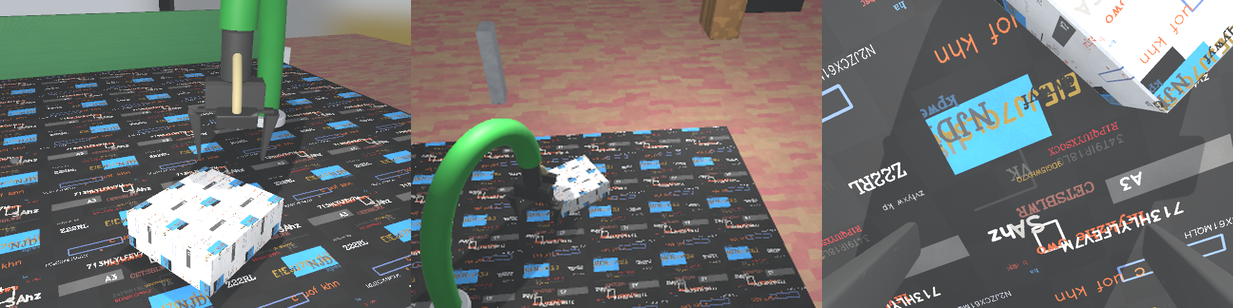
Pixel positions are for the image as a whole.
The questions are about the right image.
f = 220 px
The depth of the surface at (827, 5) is 11 centimetres.
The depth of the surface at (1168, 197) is 14 centimetres.
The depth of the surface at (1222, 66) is 11 centimetres.
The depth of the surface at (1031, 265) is 15 centimetres.
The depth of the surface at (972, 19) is 11 centimetres.
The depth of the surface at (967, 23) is 11 centimetres.
